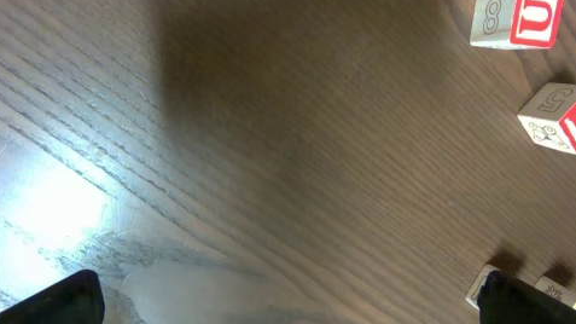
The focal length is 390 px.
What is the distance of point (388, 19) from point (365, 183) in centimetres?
9.3

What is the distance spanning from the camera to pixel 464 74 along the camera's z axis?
233 millimetres

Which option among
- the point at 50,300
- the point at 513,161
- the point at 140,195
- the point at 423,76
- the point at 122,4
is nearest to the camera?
the point at 50,300

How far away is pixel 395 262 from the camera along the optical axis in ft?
0.835

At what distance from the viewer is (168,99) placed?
0.630 ft

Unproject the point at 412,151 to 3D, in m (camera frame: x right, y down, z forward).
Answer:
(0.075, -0.006, 0.237)

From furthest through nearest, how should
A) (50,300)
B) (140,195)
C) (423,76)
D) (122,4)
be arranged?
(423,76)
(140,195)
(122,4)
(50,300)

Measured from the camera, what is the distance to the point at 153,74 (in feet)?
0.615

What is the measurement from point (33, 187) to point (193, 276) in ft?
0.303

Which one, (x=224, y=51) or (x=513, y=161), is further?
(x=513, y=161)

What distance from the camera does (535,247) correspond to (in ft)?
0.933

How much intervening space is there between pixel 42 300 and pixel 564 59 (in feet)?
0.986

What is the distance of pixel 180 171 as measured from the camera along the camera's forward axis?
20.2 cm

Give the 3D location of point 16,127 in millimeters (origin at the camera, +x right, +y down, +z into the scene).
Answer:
(-125, -16, 178)

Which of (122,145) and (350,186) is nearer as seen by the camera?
(122,145)

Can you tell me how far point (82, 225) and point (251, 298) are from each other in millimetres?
101

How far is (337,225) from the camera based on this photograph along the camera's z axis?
0.773 feet

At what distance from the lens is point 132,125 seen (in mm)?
191

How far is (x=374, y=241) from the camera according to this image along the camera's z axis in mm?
246

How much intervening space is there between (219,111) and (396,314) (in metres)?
0.181

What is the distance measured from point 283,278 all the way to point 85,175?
0.403 feet

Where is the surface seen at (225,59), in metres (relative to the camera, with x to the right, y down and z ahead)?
(-0.031, -0.051, 0.194)

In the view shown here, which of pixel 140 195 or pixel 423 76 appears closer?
pixel 140 195
